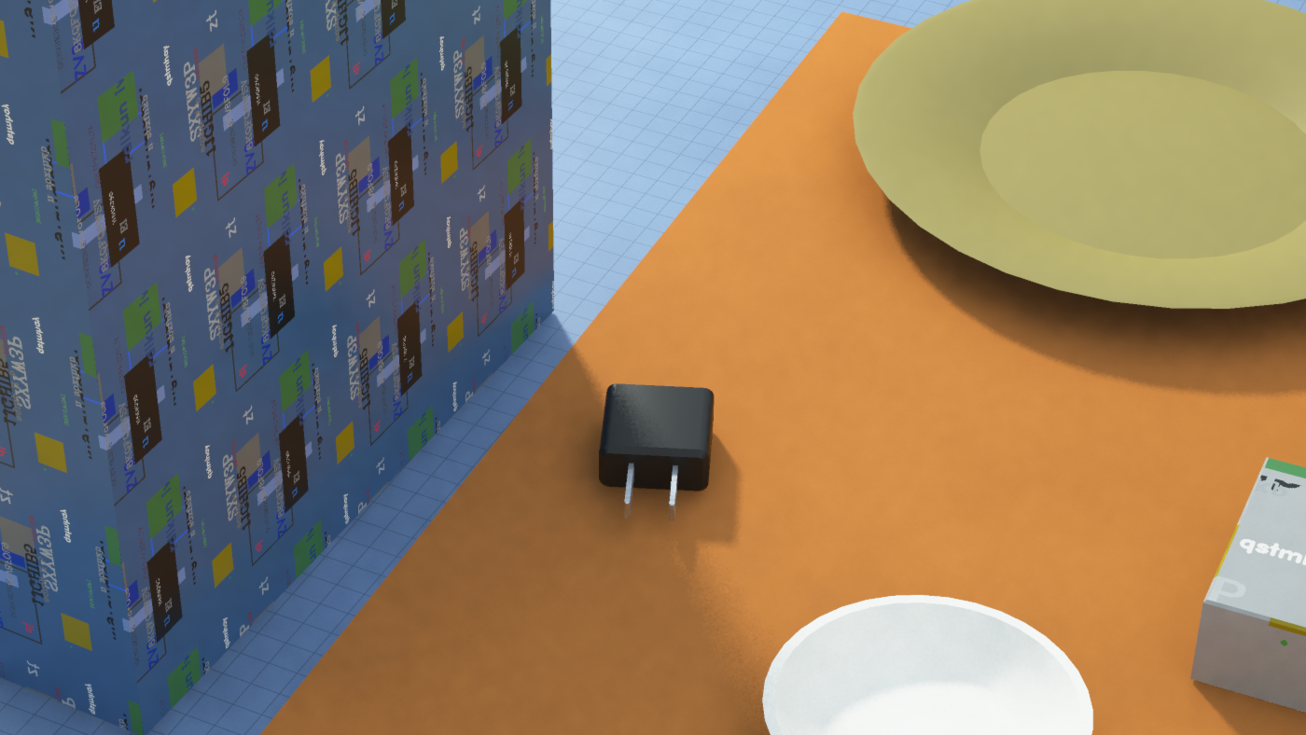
Query: Need to know the nearer one: the plug at (656, 439) or the spot at (1112, 163).
Result: The plug at (656, 439)
Query: Need to know the nearer one: the spot at (331, 396) or the spot at (700, 171).
Result: The spot at (331, 396)
Query: Need to know the nearer one: the spot at (990, 478) or the spot at (223, 165).
Result: The spot at (223, 165)
Query: Estimate how far from the lens the spot at (510, 136) is.
Result: 86.0 cm
Query: In this image, is the spot at (472, 277) over 100 cm away from the camera? Answer yes or no.
Result: No
Query: Tell me the distance between the spot at (510, 136) and the plug at (656, 439).
Result: 9.8 cm
